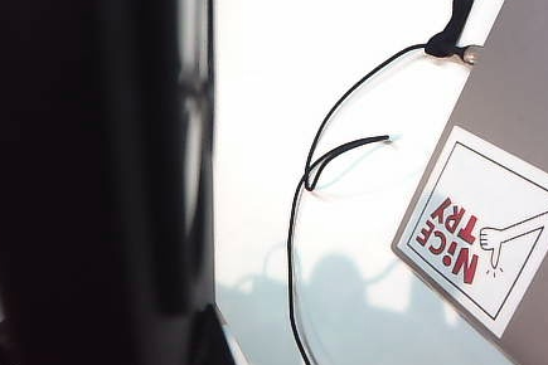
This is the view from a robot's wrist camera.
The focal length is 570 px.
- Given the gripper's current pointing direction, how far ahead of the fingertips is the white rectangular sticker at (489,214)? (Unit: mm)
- 193 millimeters.
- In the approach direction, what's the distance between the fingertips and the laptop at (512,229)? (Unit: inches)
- 7.0 inches.
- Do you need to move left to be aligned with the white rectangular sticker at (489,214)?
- No.
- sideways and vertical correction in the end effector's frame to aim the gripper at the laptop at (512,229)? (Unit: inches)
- Right: 6.4 inches, down: 5.6 inches.
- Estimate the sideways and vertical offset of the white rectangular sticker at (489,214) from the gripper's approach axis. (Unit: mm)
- Right: 156 millimeters, down: 145 millimeters.
